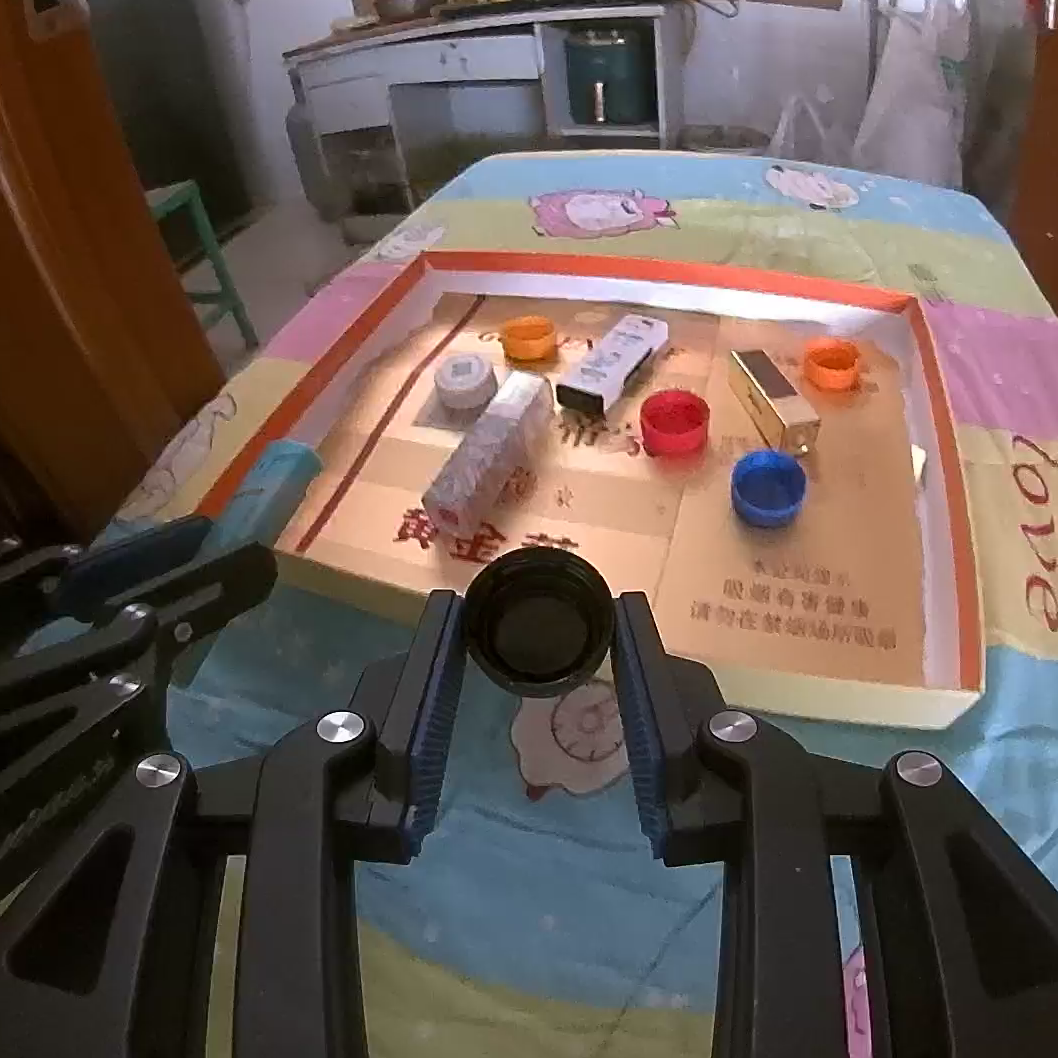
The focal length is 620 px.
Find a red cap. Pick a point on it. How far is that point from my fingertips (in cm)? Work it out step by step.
Where the fingertips would meet: at (548, 619), depth ≈ 12.9 cm
Red cap: at (673, 416), depth ≈ 27.1 cm
Ahead = object depth − fingertip depth = 27.1 − 12.9 = 14.2 cm
Right of the fingertips ≈ 5.7 cm
Down from the fingertips ≈ -5.1 cm
Total distance = √(ahead² + right² + down²) = √(14.2² + 5.7² + (-5.1)²) = 16.1 cm
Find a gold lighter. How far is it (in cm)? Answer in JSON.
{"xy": [790, 425], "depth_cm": 24.0}
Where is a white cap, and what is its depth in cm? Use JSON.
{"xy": [462, 380], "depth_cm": 29.6}
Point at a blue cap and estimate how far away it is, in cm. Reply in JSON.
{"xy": [767, 479], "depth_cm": 23.3}
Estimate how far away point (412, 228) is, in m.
0.499
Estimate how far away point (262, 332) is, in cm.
171.8
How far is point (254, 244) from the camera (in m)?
2.274
